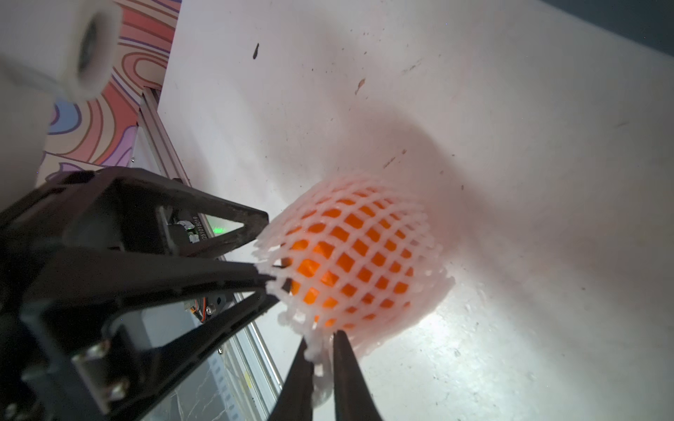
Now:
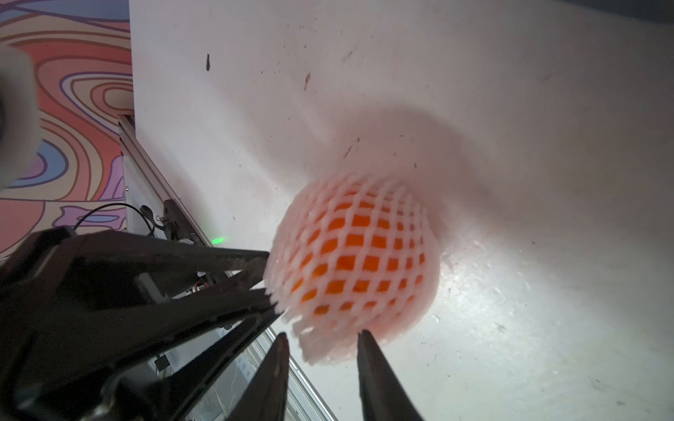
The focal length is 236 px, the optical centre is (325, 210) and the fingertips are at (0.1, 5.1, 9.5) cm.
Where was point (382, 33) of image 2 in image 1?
[451, 53]
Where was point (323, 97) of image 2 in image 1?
[374, 104]
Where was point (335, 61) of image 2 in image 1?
[394, 71]
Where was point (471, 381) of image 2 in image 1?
out of view
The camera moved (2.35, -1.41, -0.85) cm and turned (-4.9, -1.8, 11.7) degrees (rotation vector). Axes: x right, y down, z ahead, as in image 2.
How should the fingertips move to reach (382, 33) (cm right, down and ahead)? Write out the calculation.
In image 1: (451, 53)
Lens distortion: small
With the camera's turn undone = (451, 53) rotated by (4.9, 1.8, -11.7) degrees = (430, -7)
Parallax in x = 430 - 382 = 48 px
Pixels from centre = 430 - 325 = 105 px
Depth = (focal length * move right - pixels from centre * move ahead) / parallax = (236 * 2.35 - 105 * (-0.85)) / 48 = (554.6 - (-89.25)) / 48 = 643.85 / 48 = 13.4 cm
Right of the camera ~ 3.2 cm
Down from the camera ~ -9.4 cm
From the fingertips = (right, down, depth) - fingertips = (3.2, -9.4, 13.4) - (0.1, 5.1, 9.5) = (3.1, -14.5, 3.9) cm
Between the fingers? no
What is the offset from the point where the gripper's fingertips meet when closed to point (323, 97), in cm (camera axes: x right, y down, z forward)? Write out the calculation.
In image 1: (374, 104)
Lens distortion: small
With the camera's turn undone = (374, 104) rotated by (4.9, 1.8, -11.7) degrees = (358, 69)
Parallax in x = 358 - 323 = 35 px
Pixels from centre = 358 - 325 = 33 px
Depth = (focal length * move right - pixels from centre * move ahead) / parallax = (236 * 2.35 - 33 * (-0.85)) / 35 = (554.6 - (-28.05)) / 35 = 582.65 / 35 = 16.6 cm
Right of the camera ~ -0.2 cm
Down from the camera ~ -7.5 cm
From the fingertips = (right, down, depth) - fingertips = (-0.2, -7.5, 16.6) - (0.1, 5.1, 9.5) = (-0.3, -12.6, 7.1) cm
Between the fingers? no
